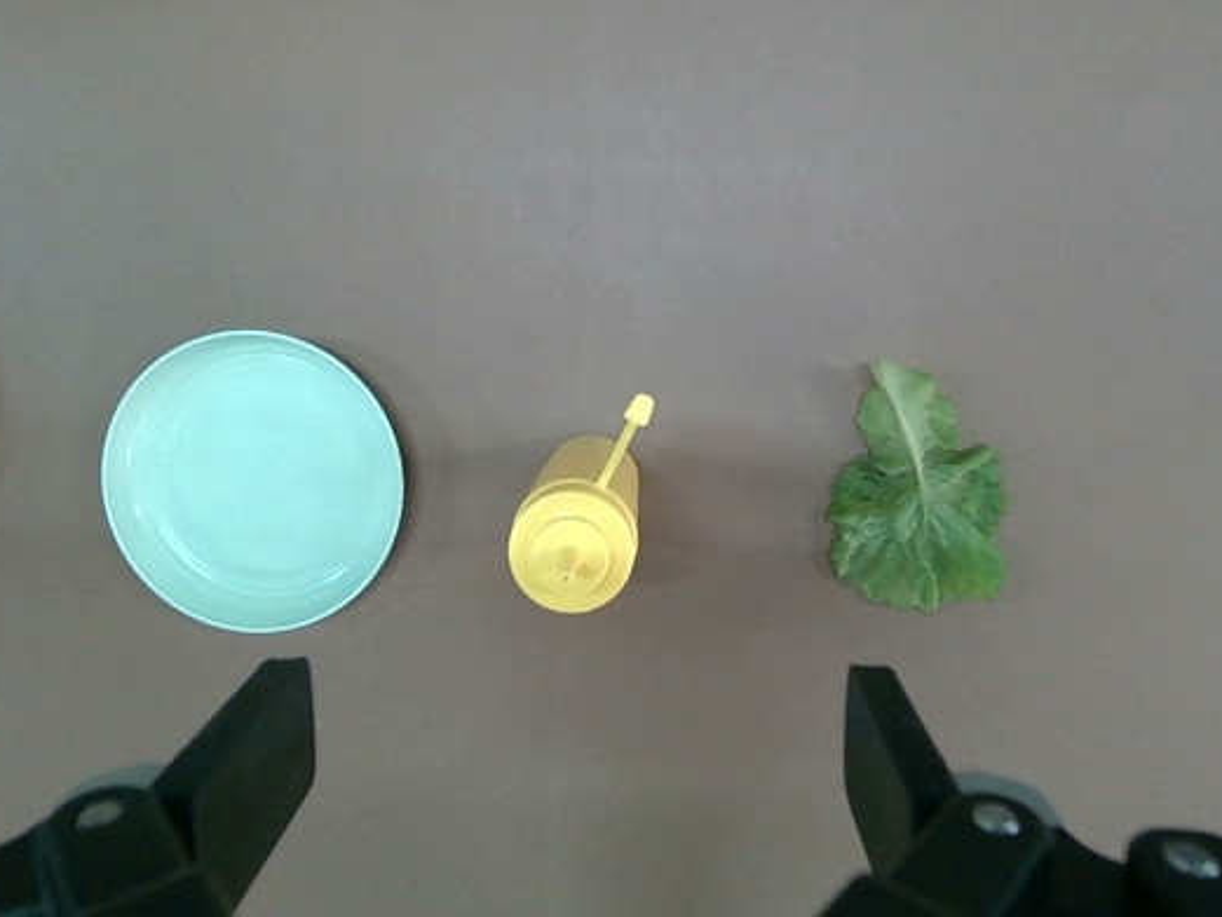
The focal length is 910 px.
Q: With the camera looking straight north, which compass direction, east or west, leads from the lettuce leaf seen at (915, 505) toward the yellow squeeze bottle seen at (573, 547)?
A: West
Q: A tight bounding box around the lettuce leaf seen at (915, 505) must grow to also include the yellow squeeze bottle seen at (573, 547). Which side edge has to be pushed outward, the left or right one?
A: Left
